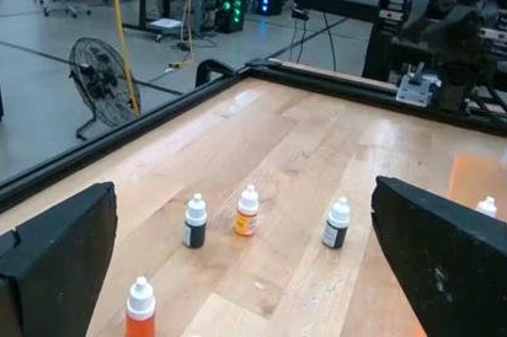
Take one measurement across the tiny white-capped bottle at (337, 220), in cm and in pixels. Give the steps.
Physical size: about 4.7 cm
Opposite edges: (331, 247), (344, 197)
Apparent size = sqrt((344 - 331)^2 + (247 - 197)^2) = 52 px
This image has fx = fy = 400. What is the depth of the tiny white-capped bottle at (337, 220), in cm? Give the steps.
Distance from the camera = focal length * physical size / apparent size = 400 * 4.7 / 52 = 36.2 cm
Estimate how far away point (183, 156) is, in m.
0.501
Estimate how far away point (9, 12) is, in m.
4.327
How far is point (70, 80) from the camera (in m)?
2.856
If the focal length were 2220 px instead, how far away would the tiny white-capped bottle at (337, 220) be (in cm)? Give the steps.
Distance from the camera = focal length * physical size / apparent size = 2220 * 4.7 / 52 = 200.7 cm
